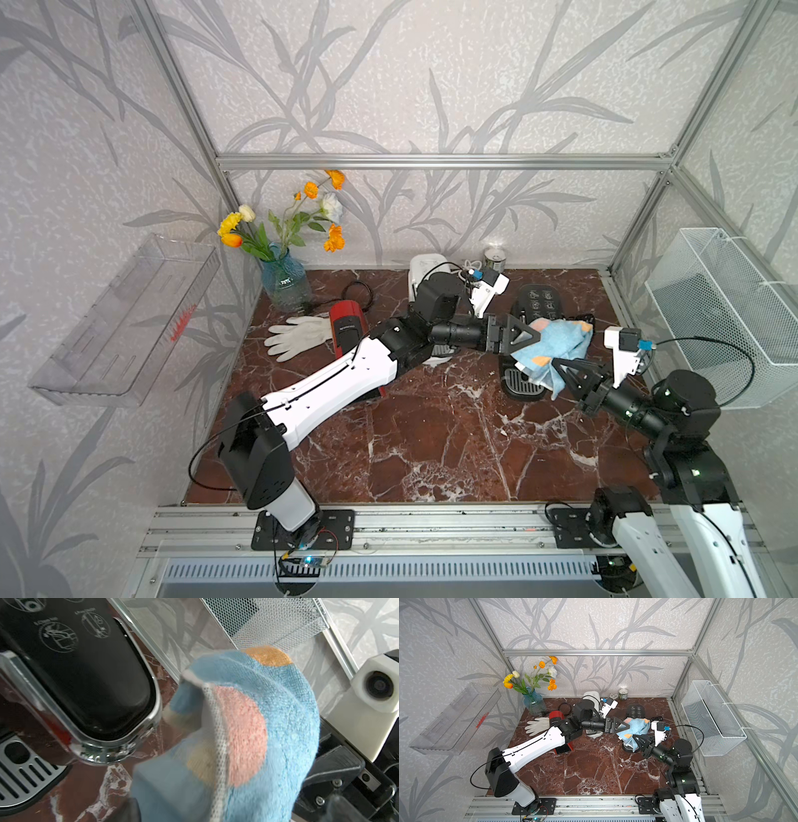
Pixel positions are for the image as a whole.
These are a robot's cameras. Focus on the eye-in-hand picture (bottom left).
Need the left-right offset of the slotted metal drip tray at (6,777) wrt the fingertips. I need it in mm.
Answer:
Left: 264 millimetres
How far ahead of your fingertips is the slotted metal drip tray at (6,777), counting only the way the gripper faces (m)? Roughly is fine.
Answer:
~0.13 metres
